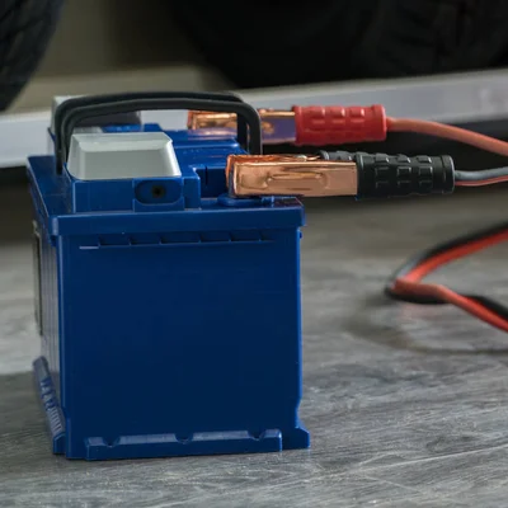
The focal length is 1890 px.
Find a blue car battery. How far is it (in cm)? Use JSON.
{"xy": [163, 288], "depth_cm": 138.4}
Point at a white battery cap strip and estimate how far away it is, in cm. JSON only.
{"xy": [122, 156], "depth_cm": 134.8}
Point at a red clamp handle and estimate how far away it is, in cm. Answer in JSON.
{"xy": [339, 125], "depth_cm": 163.5}
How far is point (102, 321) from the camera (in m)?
1.379
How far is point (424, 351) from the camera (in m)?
1.691
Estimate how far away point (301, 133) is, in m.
1.631
